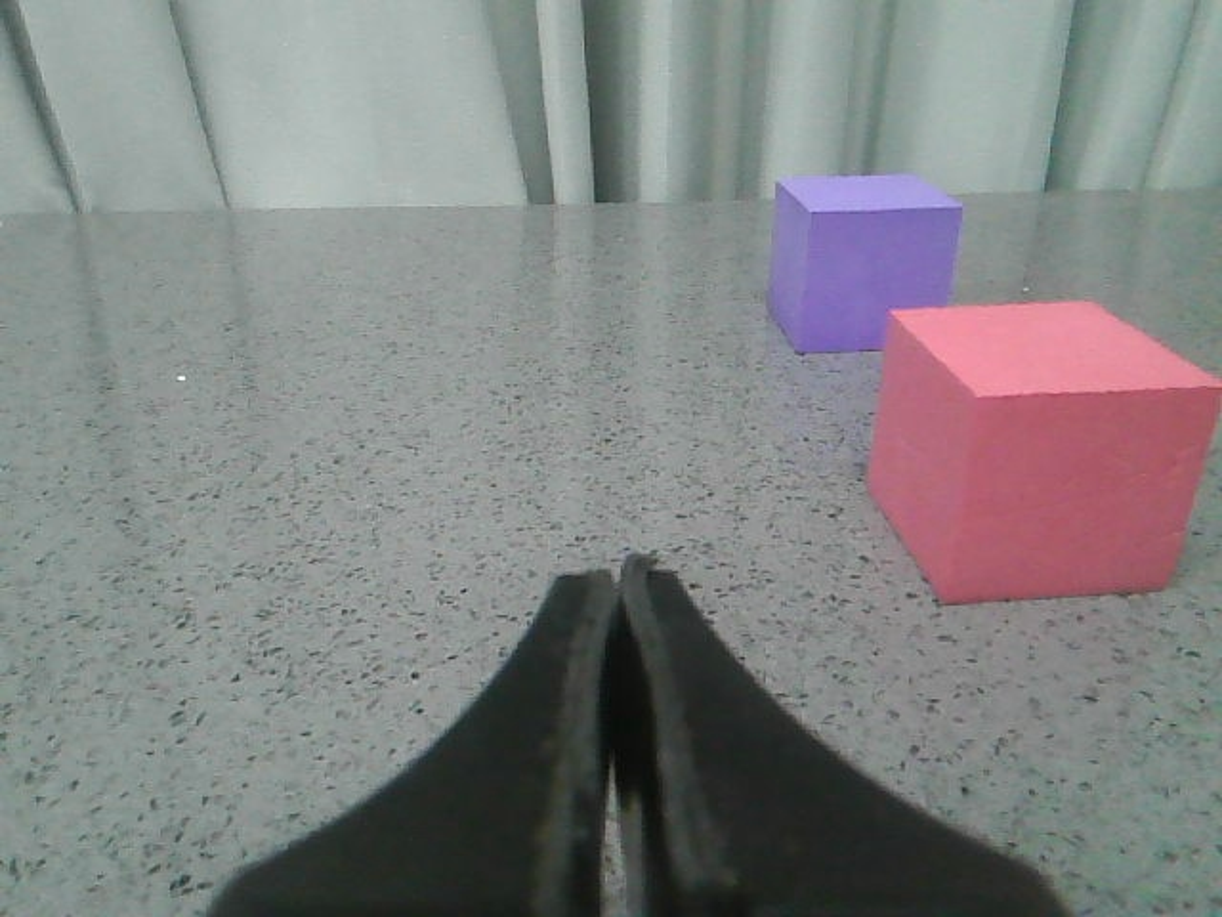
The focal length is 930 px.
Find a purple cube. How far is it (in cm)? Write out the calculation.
Pixel: (863, 256)
Edges: (770, 263), (955, 263)
Size in the image = 955 - 770 = 185 px
True size ≈ 8.0 cm
Distance from the camera = focal length · true size / size in the image = 930 · 8.0 / 185 = 40.2 cm
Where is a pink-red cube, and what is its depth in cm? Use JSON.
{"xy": [1037, 446], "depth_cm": 22.2}
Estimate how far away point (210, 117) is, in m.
0.601
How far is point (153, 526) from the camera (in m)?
0.278
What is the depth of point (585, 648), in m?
0.093
